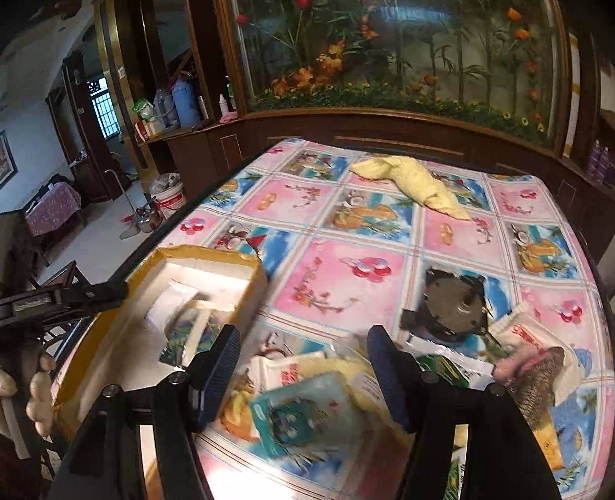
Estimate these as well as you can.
<question>Is the point at (317, 313) more than 40 cm from where the picture was taken? Answer yes or no.</question>
<answer>no</answer>
<question>Distance of the point at (166, 180) from the lens in cm?</question>
<answer>167.9 cm</answer>
<question>Could you tell me how far apart the point at (199, 152) and the point at (166, 180) really are in cm?</question>
<answer>52.4 cm</answer>
<question>From this vantage point, how far off is the point at (370, 394) in cm?</question>
<answer>13.9 cm</answer>
<question>Depth-wise, which is further back, the point at (178, 89) or the point at (330, 405)?</question>
<answer>the point at (178, 89)</answer>
<question>Which is nearest the camera out of the point at (432, 257) and the point at (199, 152)?</question>
<answer>the point at (432, 257)</answer>
